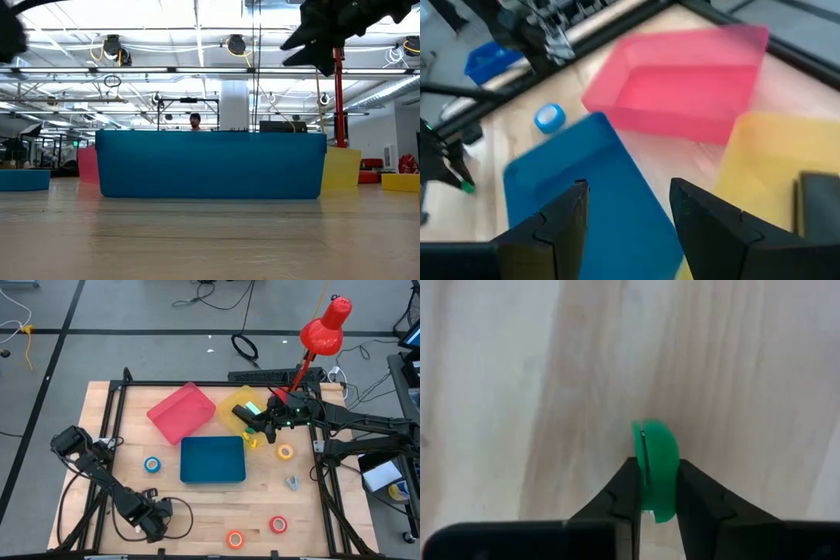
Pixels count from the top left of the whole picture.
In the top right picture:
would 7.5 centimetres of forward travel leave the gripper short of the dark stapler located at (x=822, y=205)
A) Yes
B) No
A)
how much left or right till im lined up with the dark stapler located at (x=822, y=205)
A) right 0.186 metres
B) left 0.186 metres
A)
